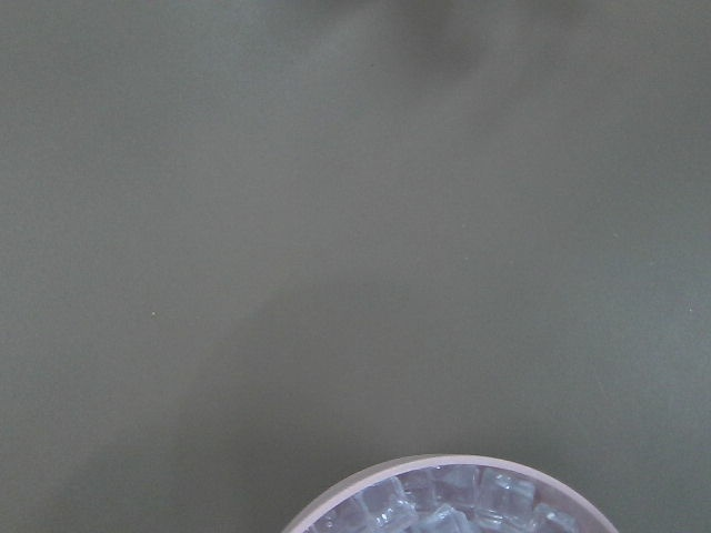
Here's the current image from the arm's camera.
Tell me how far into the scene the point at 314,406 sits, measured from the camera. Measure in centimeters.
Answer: About 30.2 cm.
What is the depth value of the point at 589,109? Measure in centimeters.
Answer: Estimated at 36.2 cm.
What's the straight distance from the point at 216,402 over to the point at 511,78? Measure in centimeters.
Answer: About 28.5 cm.
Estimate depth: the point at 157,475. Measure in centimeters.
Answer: The depth is 28.3 cm.
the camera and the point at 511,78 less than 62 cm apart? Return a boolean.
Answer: True
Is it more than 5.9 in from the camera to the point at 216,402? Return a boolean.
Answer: True
